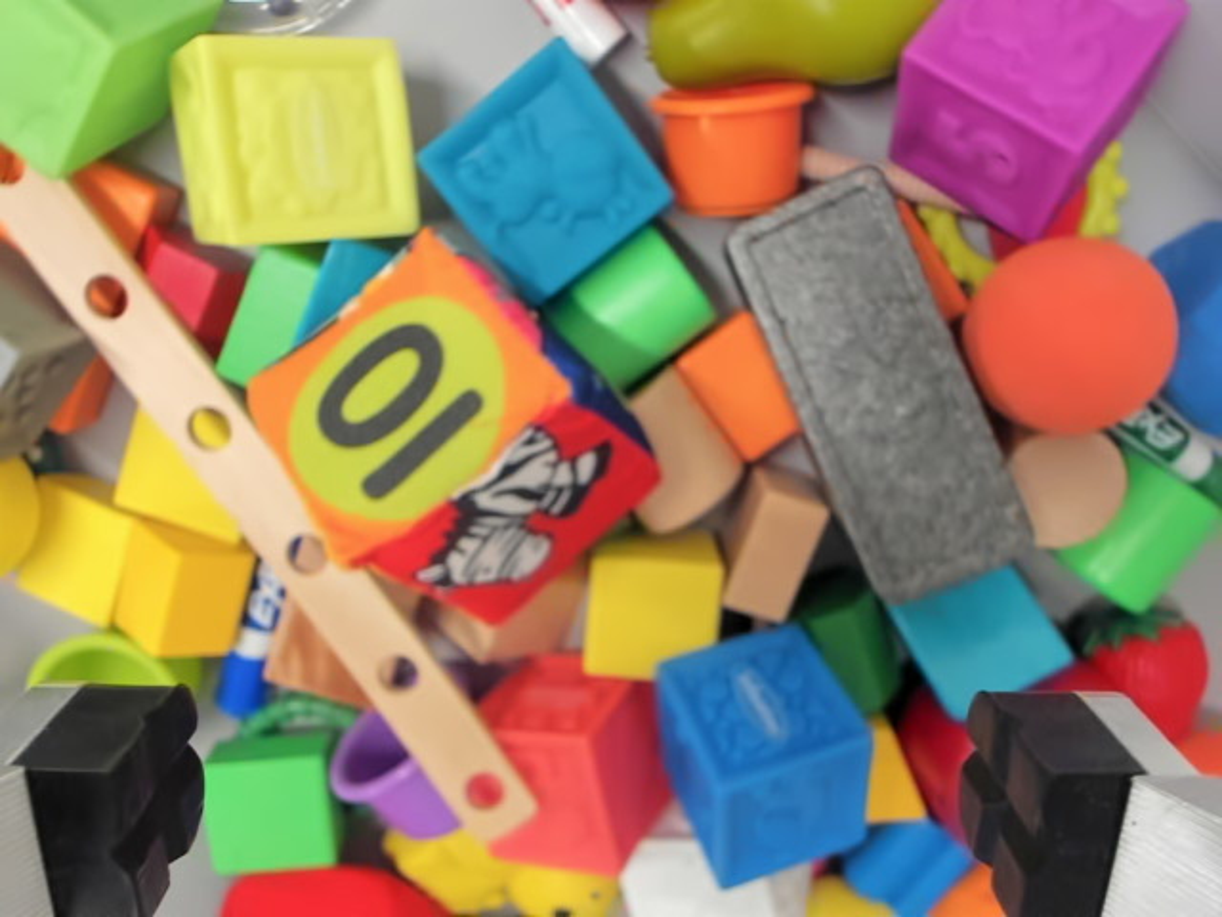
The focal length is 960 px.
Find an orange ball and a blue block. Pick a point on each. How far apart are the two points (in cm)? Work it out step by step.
Orange ball: pixel (1072, 329), depth ~ 28.0 cm
Blue block: pixel (545, 172), depth ~ 28.4 cm
Gap in the image plane ~ 15.9 cm
Depth gap = 28.4 - 28.0 = 0.4 cm
Distance = sqrt(gap in the image plane**2 + depth gap**2) = sqrt(15.9**2 + 0.4**2) = 15.9 cm
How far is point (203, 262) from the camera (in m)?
0.308
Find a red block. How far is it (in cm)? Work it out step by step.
Pixel: (579, 734)
Edges: (569, 656), (584, 870)
Span in pixels = sqrt((584 - 569)**2 + (870 - 656)**2) = 215 px
Physical span ~ 7.4 cm
Distance from the camera = focal length * physical span / span in pixels = 960 * 7.4 / 215 = 33.0 cm
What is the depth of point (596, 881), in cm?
36.8
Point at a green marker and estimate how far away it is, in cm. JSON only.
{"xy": [1152, 430], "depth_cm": 34.6}
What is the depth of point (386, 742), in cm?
37.5
